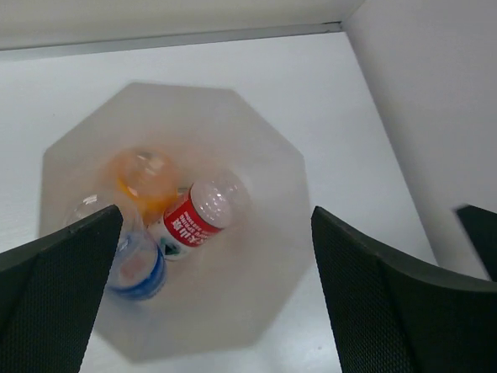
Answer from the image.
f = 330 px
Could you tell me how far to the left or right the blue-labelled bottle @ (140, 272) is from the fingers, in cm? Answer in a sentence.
For the fingers to line up with the blue-labelled bottle @ (140, 272), the hand should shift 8.7 cm to the left.
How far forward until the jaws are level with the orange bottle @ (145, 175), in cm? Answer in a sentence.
The forward offset of the orange bottle @ (145, 175) from the gripper's fingertips along the tool axis is 15.9 cm.
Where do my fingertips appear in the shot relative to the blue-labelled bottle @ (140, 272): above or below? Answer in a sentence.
In the shot, the fingertips are above the blue-labelled bottle @ (140, 272).
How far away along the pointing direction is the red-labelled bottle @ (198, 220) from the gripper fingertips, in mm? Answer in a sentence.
Projected onto the approach axis, the distance from the fingertips to the red-labelled bottle @ (198, 220) comes to 111 mm.
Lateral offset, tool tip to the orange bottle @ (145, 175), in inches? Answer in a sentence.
The left/right gap between the gripper fingers and the orange bottle @ (145, 175) measures 3.6 in to the left.
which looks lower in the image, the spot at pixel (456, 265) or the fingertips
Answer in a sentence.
In the image, the spot at pixel (456, 265) appears lower than the fingertips.
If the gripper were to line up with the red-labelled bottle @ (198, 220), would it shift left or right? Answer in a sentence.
To bring the tool in line with the red-labelled bottle @ (198, 220), nudge it left.
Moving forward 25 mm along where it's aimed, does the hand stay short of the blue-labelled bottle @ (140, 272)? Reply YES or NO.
YES
